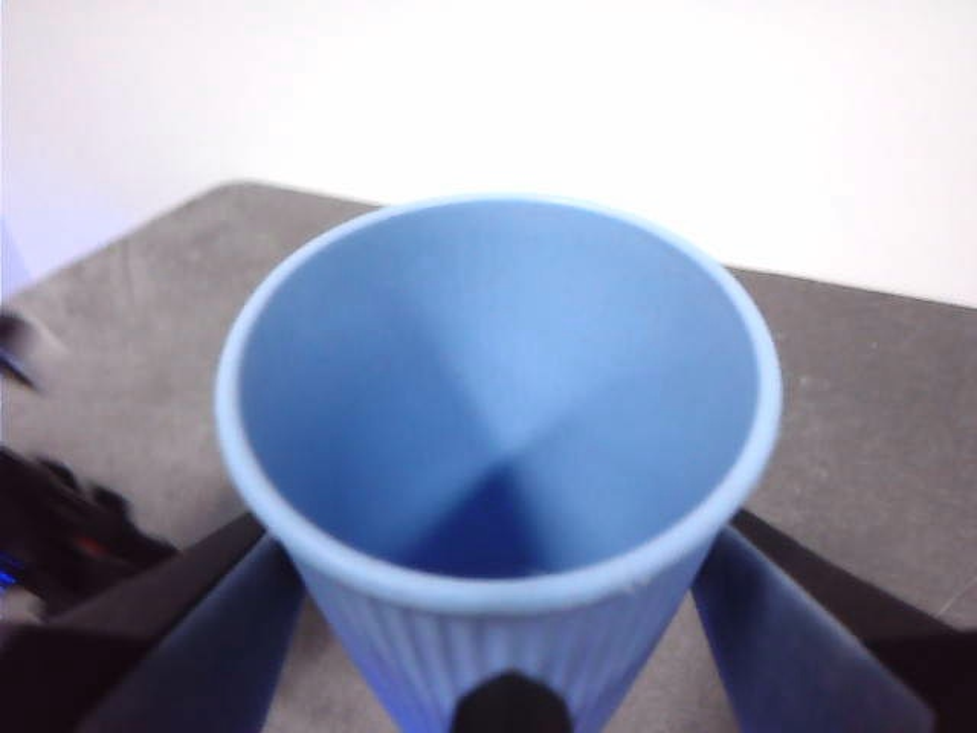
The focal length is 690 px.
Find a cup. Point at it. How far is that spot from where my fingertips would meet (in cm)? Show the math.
Where the fingertips would meet: pixel (500, 497), depth ≈ 13.4 cm
Cup: pixel (499, 405), depth ≈ 14.3 cm
Ahead = object depth - fingertip depth = 14.3 - 13.4 = 0.9 cm
Right of the fingertips ≈ 0.0 cm
Down from the fingertips ≈ -1.7 cm
Distance = √(ahead² + right² + down²) = √(0.9² + 0.0² + (-1.7)²) = 1.9 cm
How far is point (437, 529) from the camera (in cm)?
15.7
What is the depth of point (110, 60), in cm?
93.8
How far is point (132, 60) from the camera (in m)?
0.927
